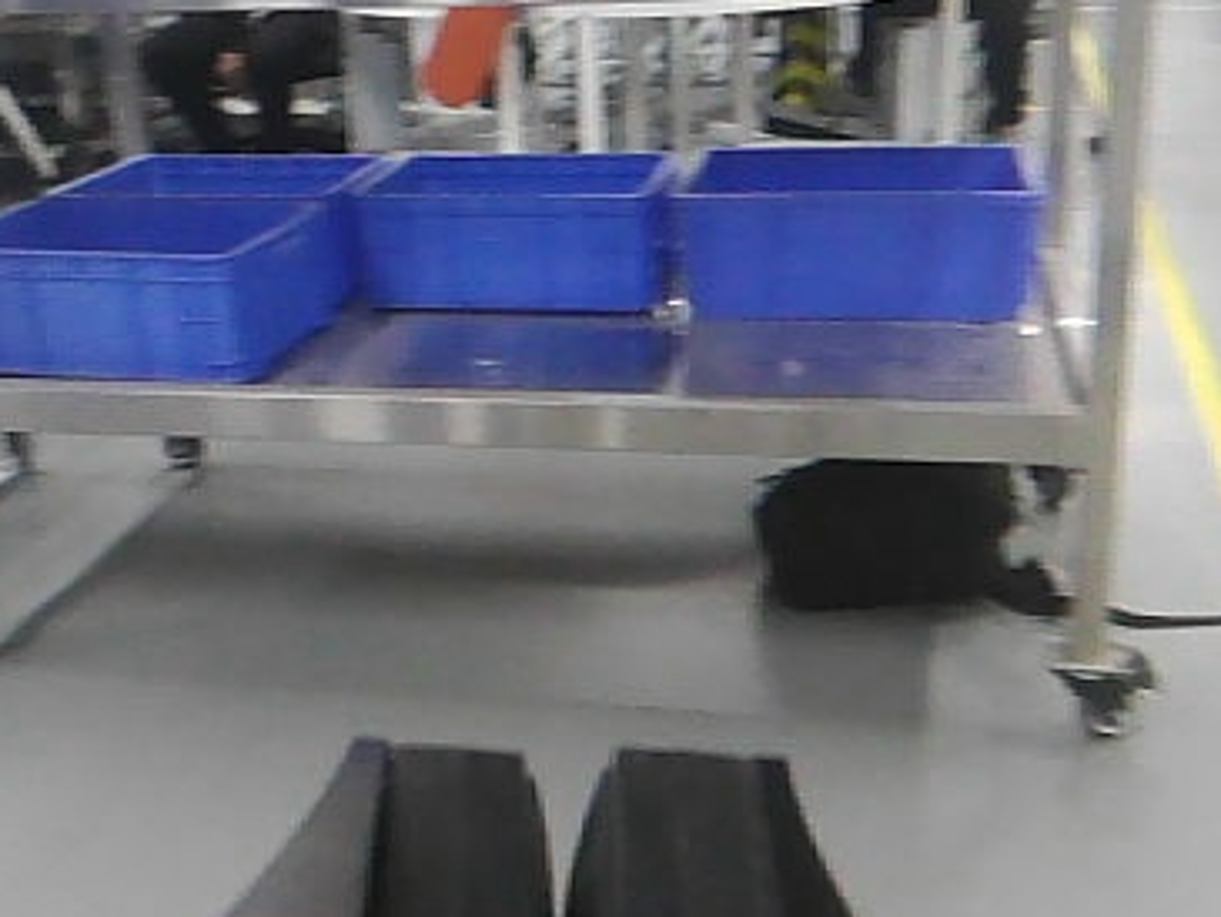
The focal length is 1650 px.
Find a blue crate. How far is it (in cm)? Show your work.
Position in the image: (797, 232)
Opposite edges: (684, 234), (1035, 234)
Apparent size = 1035 − 684 = 351 px
True size ≈ 42.8 cm
Depth = focal length × true size ÷ apparent size = 1650 × 42.8 ÷ 351 = 201.2 cm
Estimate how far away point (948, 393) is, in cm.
183.6
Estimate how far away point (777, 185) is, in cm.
236.5
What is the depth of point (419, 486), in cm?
252.5
